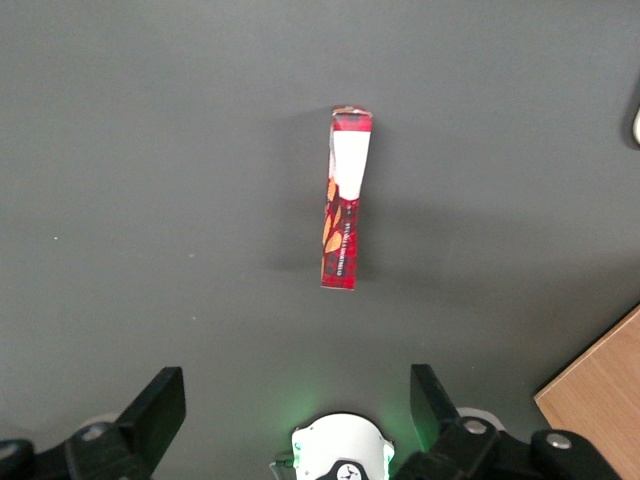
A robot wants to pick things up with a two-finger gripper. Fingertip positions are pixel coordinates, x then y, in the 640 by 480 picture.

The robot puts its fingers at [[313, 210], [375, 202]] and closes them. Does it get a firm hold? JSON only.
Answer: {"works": true}

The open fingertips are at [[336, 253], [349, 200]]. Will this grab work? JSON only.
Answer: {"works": false, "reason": "too_narrow"}

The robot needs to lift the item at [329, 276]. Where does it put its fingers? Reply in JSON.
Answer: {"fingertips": [[324, 199], [365, 202]]}

